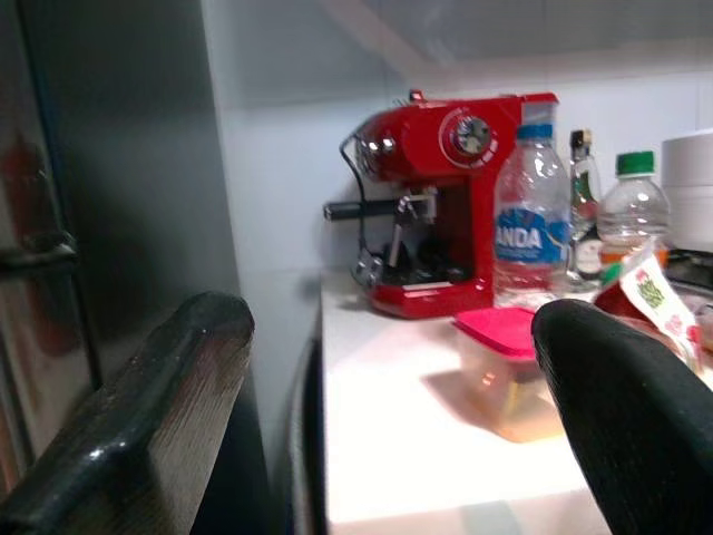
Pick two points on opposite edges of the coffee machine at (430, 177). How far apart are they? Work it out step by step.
Physical span ≈ 28.3 cm
Opposite edges: (387, 313), (456, 101)
Apparent span = √((456 − 387)² + (313 − 101)²) = 223 px
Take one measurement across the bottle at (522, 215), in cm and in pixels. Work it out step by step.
Physical span ≈ 6.0 cm
Opposite edges: (494, 215), (569, 216)
Apparent span = √((569 − 494)² + (216 − 215)²) = 75 px
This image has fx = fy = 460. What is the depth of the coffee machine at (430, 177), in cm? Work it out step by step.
Depth = focal length × physical span ÷ apparent span = 460 × 28.3 ÷ 223 = 58.4 cm
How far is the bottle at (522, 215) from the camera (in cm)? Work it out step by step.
Depth = focal length × physical span ÷ apparent span = 460 × 6.0 ÷ 75 = 36.8 cm
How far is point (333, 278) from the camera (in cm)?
80.1
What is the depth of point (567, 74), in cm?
82.8
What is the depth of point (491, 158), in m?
0.569
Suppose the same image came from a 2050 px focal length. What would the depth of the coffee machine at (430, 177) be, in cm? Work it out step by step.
Depth = focal length × physical span ÷ apparent span = 2050 × 28.3 ÷ 223 = 260.2 cm
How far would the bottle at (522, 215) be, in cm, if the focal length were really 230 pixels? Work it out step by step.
Depth = focal length × physical span ÷ apparent span = 230 × 6.0 ÷ 75 = 18.4 cm
